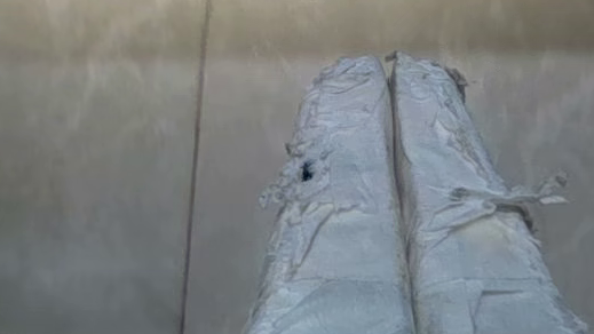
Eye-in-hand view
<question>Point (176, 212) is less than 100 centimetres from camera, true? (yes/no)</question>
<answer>Yes</answer>
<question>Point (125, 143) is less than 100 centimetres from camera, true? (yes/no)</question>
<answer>Yes</answer>
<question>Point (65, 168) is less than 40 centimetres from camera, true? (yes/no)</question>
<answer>No</answer>
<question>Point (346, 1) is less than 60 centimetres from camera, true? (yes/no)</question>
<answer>No</answer>
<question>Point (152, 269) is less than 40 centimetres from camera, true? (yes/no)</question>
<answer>No</answer>
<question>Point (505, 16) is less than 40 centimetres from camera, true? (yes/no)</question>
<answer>No</answer>
